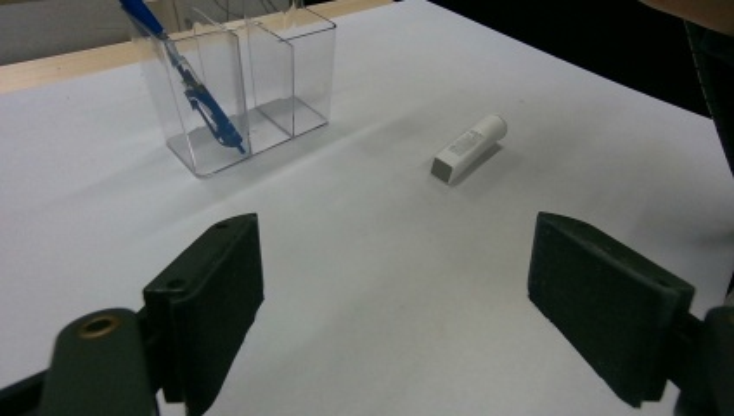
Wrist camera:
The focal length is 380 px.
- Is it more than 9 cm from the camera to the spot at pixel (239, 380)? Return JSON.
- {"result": true}
